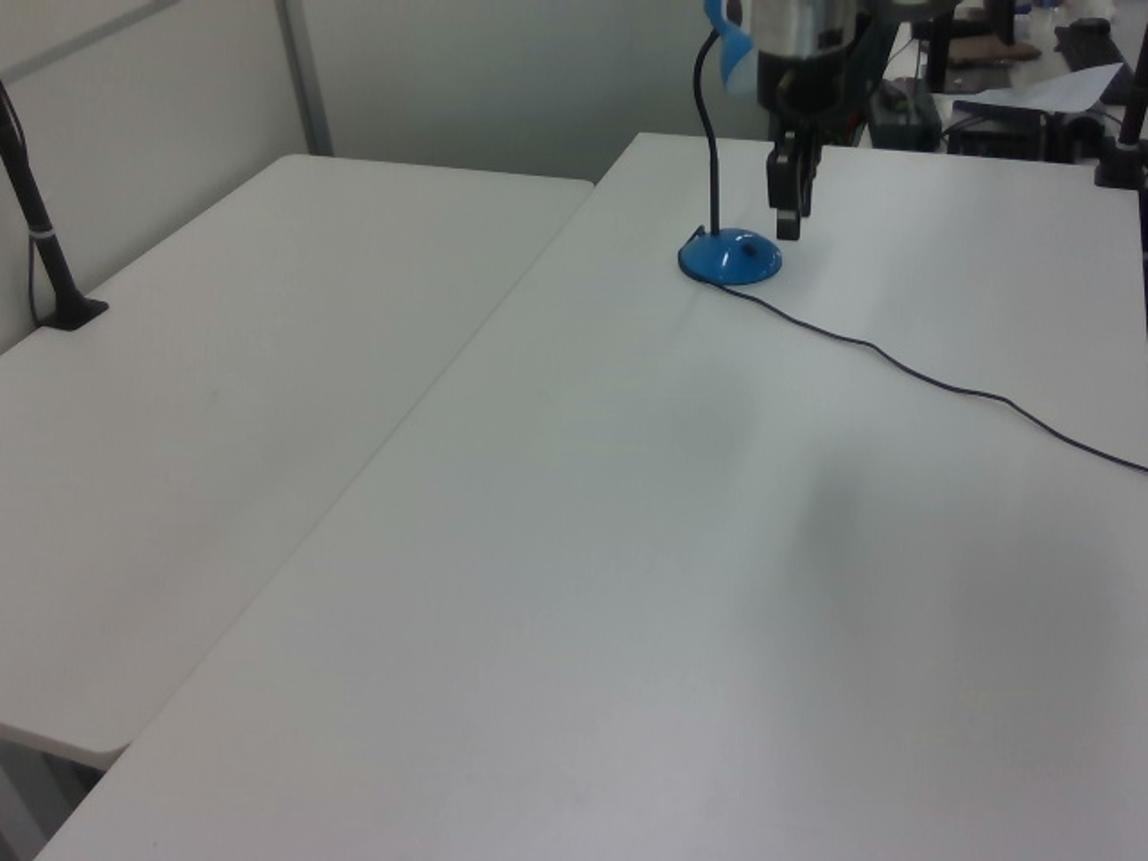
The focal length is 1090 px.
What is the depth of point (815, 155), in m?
1.021
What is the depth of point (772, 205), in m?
0.993
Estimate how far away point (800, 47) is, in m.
0.906
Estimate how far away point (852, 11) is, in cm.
90.8
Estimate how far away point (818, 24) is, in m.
0.894
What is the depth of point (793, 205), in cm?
98.4
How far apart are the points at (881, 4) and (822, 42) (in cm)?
10.9
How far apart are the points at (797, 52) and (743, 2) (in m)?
0.076
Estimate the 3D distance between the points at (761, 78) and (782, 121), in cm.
4.2
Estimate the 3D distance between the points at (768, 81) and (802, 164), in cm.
8.5
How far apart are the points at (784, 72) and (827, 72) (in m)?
0.036
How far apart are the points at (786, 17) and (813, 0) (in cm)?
2.4
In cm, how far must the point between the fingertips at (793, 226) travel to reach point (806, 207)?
2.5
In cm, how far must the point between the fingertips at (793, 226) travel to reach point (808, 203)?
2.8
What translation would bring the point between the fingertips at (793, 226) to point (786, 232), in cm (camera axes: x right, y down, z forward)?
-1.3, 1.1, -3.0
